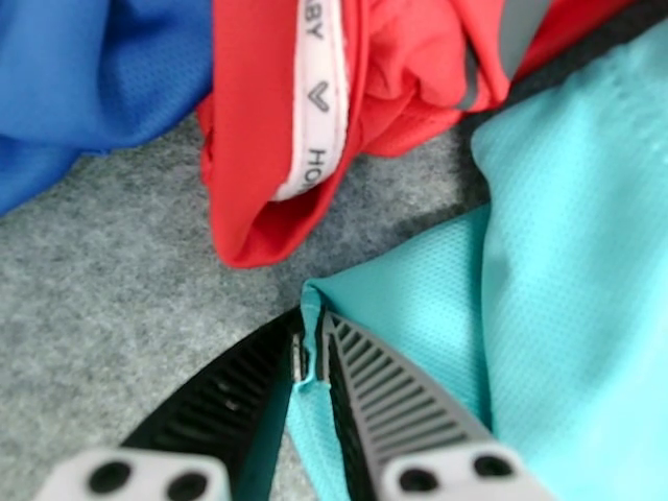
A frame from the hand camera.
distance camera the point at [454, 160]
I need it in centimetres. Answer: Approximately 13.9 centimetres.
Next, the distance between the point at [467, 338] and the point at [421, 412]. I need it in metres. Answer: Somewhere around 0.034 metres.
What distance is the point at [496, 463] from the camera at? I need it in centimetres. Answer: That's 7.6 centimetres.
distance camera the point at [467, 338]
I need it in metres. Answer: Around 0.118 metres.
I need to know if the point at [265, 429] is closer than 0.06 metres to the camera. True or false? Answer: false
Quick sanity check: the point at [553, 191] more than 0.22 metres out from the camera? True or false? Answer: false
